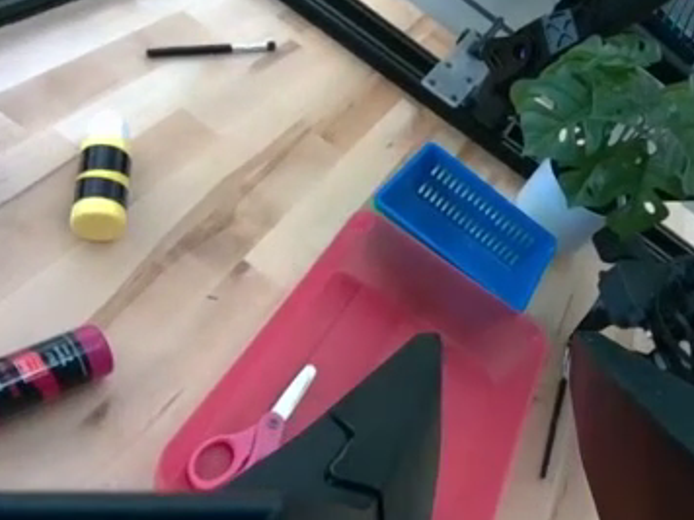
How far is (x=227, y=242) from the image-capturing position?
1.691ft

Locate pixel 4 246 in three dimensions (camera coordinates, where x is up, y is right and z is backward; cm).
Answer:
(0.9, -21.9, -45.1)

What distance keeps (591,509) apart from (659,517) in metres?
0.484

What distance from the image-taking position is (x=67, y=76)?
1.821ft

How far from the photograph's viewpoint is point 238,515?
0.036 metres

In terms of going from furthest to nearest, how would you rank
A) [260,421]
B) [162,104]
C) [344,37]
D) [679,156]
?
[344,37] → [162,104] → [679,156] → [260,421]

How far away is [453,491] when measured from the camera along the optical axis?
45.6 cm

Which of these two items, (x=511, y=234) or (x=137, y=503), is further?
(x=511, y=234)

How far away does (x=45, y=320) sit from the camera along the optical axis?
0.432 meters

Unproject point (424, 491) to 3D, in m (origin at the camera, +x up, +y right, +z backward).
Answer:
(-0.030, 0.010, -0.082)

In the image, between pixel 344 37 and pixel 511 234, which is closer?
pixel 511 234

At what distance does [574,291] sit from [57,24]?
21.25 inches

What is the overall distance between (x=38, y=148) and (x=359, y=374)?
29.0 cm

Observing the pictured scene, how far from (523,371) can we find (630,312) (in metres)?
0.103

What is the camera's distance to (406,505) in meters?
0.071

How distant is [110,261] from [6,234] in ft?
0.208

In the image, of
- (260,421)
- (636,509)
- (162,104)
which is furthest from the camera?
(162,104)

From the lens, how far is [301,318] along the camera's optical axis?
1.629 feet

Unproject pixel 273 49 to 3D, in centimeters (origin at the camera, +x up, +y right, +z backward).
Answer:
(22.1, -7.4, -67.9)

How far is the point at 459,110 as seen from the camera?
71.1 cm

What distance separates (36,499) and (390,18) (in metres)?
0.822

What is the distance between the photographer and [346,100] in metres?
0.677

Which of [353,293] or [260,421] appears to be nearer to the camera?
[260,421]
